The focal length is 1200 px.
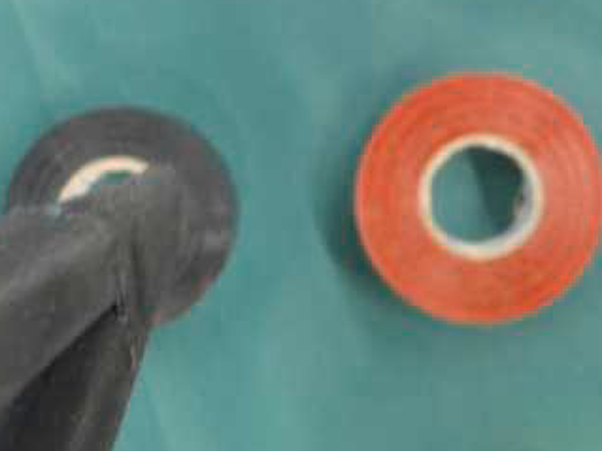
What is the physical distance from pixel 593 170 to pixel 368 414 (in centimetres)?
10.5

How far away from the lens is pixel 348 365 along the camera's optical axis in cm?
38.2

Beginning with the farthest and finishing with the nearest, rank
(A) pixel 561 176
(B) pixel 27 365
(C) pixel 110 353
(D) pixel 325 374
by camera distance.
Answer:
(D) pixel 325 374
(A) pixel 561 176
(C) pixel 110 353
(B) pixel 27 365

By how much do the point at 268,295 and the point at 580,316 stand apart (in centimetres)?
9.8

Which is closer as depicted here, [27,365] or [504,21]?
[27,365]

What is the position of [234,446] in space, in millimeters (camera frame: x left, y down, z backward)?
(21, 69, -386)

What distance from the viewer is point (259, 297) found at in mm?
381

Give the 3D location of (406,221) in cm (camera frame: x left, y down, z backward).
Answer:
(-3.2, -0.1, -35.9)

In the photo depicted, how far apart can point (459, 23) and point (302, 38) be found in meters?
0.049

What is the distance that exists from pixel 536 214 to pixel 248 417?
0.112 metres

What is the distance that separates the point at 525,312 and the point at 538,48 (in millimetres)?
82

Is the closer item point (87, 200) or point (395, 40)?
point (87, 200)

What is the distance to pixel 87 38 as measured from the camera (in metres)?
0.373

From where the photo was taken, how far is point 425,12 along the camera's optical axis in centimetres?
36.8

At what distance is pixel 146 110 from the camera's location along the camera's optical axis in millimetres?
359

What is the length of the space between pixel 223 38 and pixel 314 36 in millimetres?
28

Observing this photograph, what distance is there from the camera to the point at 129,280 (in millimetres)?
147

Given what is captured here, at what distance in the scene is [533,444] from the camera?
1.256ft

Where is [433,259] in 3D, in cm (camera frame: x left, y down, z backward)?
(-4.0, 1.0, -35.9)

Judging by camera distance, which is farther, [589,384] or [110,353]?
[589,384]

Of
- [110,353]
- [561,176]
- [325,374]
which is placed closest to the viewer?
[110,353]

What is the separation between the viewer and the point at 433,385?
38.2cm

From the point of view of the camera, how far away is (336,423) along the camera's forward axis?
1.261 ft
